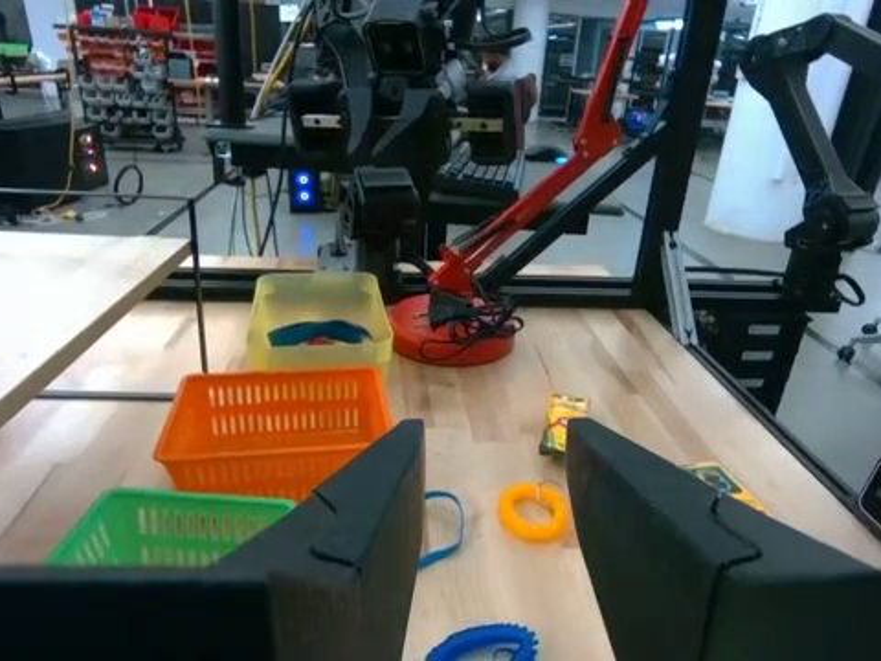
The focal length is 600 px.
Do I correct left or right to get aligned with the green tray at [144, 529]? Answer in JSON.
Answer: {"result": "left"}
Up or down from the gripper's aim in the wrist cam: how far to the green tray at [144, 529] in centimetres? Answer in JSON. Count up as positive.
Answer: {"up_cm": -16.6}
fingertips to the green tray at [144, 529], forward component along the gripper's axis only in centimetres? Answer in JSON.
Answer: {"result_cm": 18.4}
